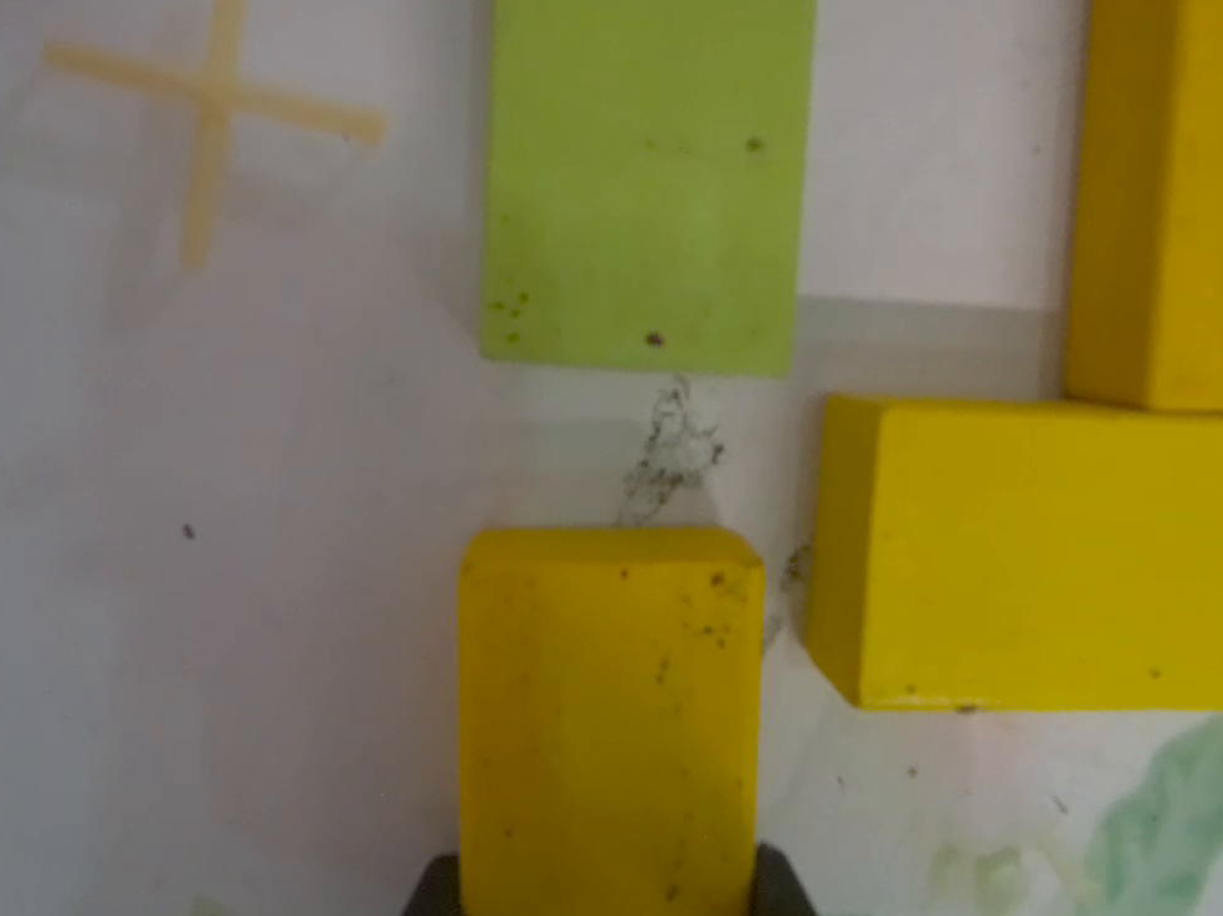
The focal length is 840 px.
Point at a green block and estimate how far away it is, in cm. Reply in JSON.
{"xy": [648, 37], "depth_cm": 7.7}
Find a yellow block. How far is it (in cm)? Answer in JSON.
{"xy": [611, 745], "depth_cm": 7.8}
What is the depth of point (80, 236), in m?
0.09
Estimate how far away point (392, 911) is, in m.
0.10
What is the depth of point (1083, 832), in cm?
10.7
